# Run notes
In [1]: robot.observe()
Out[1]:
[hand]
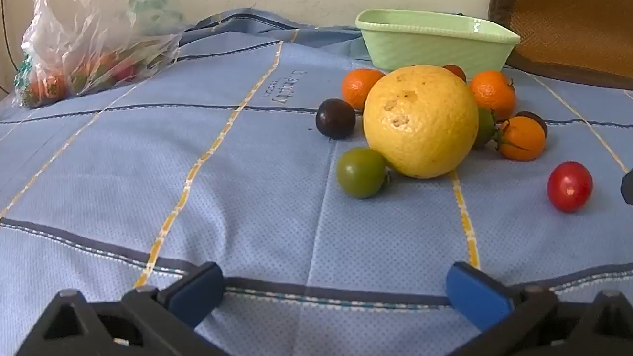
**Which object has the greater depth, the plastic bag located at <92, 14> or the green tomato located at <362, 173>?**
the plastic bag

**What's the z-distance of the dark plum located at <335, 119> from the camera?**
9.3in

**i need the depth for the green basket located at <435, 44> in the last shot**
12.5in

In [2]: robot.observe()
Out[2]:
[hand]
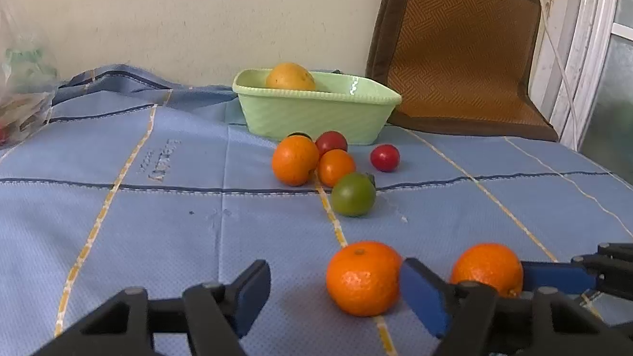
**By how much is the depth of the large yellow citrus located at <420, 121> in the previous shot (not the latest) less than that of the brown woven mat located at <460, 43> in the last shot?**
14.6in

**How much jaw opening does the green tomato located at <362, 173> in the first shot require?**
1.1in

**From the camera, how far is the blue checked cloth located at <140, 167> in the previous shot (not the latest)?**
8.7in

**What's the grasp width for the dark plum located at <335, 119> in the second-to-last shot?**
1.1in

